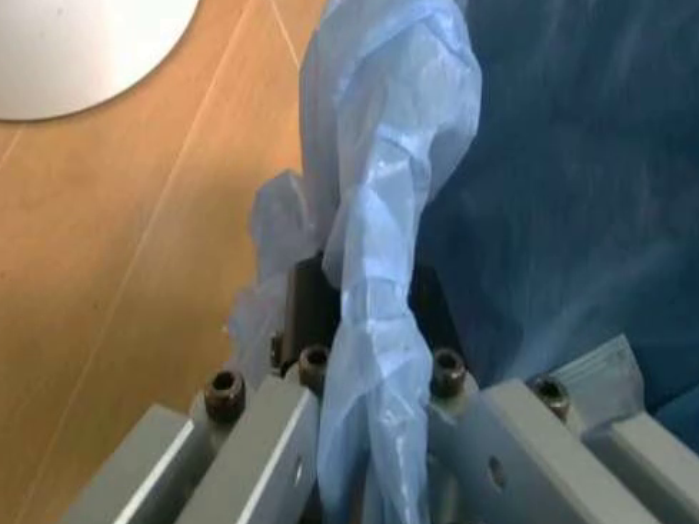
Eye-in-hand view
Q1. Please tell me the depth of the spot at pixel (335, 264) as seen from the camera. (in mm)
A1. 114 millimetres or so.

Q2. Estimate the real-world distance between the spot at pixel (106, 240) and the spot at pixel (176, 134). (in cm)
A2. It comes to 10.5 centimetres.

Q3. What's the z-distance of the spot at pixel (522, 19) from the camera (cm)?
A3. About 19.7 centimetres.

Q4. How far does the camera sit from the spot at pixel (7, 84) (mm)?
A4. Estimated at 374 millimetres.

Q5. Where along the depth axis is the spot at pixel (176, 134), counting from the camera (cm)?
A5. Its depth is about 44.9 centimetres.

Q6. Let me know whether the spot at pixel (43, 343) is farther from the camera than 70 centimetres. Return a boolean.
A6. False

